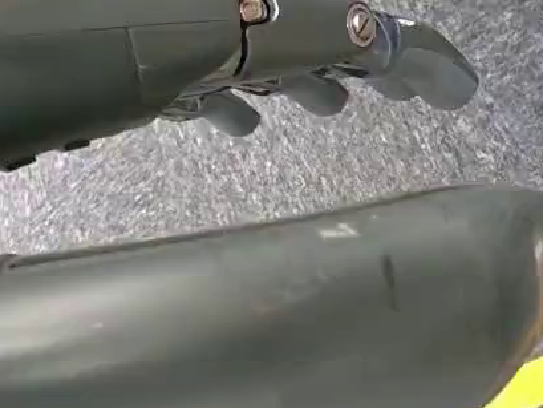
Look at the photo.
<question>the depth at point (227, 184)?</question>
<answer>~662 millimetres</answer>
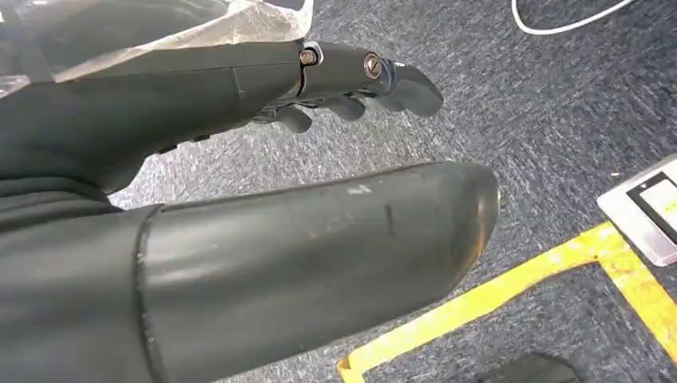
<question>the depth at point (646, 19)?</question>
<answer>~419 millimetres</answer>
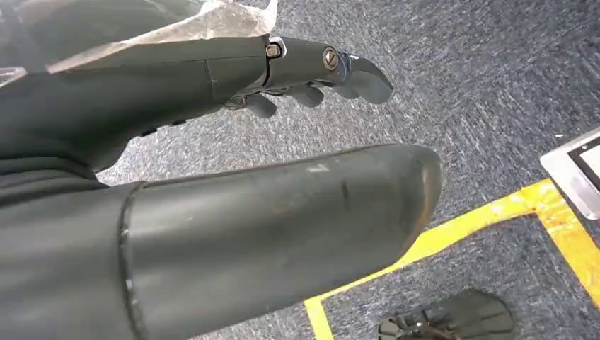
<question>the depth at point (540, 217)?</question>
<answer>~414 millimetres</answer>
